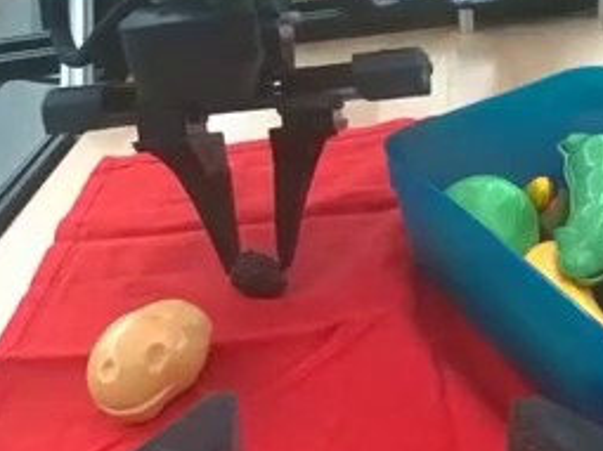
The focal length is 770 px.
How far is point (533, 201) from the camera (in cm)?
34.2
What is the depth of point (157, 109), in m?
0.317
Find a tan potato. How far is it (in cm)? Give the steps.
Location: (150, 353)
Endpoints: (95, 403), (202, 311)
Apparent span = sqrt((202 - 95)^2 + (403 - 311)^2) = 141 px
Actual span ≈ 5.9 cm
Distance = focal length * actual span / apparent span = 770 * 5.9 / 141 = 32.2 cm
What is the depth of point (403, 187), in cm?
34.8
